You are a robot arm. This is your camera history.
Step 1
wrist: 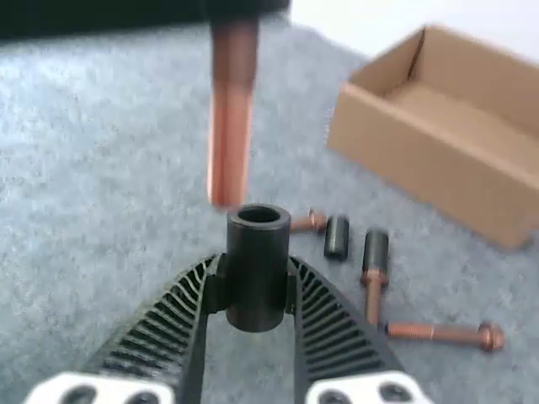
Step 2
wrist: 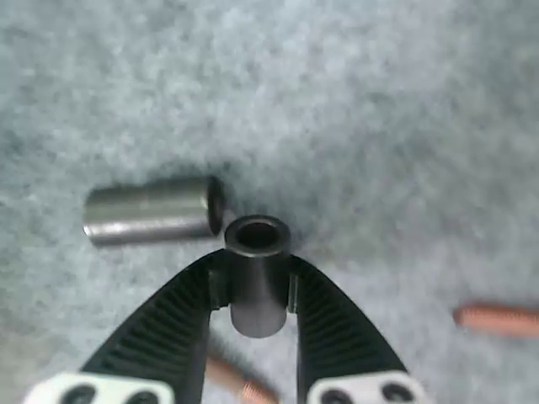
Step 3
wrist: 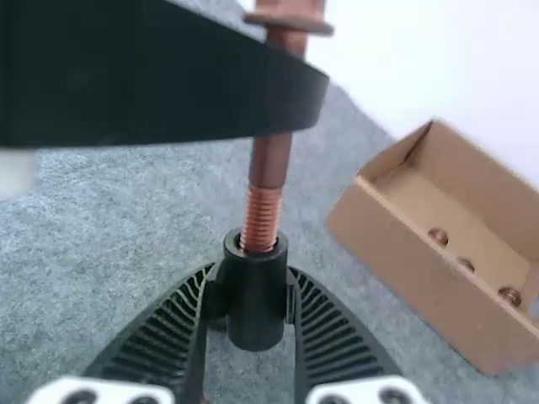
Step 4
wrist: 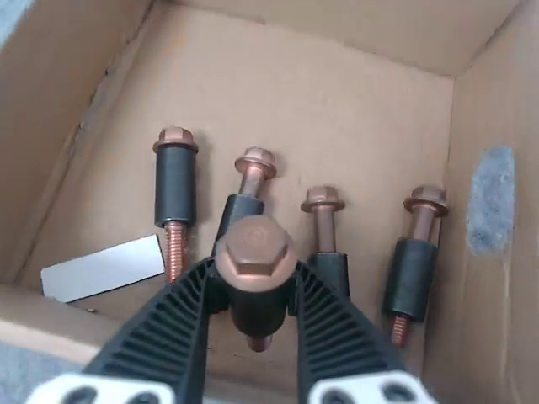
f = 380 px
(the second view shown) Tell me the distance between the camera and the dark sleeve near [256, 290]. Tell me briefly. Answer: Somewhere near 4.2 inches.
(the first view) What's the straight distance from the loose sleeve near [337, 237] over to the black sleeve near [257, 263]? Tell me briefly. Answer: Straight line: 7.0 inches.
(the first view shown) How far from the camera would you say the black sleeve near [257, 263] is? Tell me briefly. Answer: 4.7 inches, roughly.
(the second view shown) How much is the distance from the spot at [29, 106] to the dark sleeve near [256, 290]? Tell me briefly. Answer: Close to 3.0 inches.
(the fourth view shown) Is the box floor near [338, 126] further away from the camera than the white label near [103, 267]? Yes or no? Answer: yes
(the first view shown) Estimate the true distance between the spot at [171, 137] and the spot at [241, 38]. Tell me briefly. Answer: Somewhere around 11.7 inches.
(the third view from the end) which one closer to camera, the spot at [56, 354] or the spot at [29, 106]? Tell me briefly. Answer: The spot at [29, 106] is the nearer one.
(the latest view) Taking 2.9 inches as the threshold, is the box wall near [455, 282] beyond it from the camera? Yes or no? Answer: yes
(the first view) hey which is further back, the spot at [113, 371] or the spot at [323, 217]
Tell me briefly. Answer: The spot at [323, 217] is more distant.
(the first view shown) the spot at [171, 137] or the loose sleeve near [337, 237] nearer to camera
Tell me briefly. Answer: That would be the loose sleeve near [337, 237].
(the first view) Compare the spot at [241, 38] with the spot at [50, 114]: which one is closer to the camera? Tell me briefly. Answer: the spot at [241, 38]
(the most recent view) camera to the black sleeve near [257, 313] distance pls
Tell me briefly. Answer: Around 4.6 inches.
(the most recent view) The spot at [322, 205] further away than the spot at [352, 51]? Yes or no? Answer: no
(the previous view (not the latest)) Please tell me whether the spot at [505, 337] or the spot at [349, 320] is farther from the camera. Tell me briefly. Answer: Looks like the spot at [505, 337].
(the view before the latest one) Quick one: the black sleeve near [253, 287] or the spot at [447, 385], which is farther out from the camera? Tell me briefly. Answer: The more distant is the spot at [447, 385].
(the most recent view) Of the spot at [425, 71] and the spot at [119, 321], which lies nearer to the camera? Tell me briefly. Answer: That would be the spot at [119, 321].
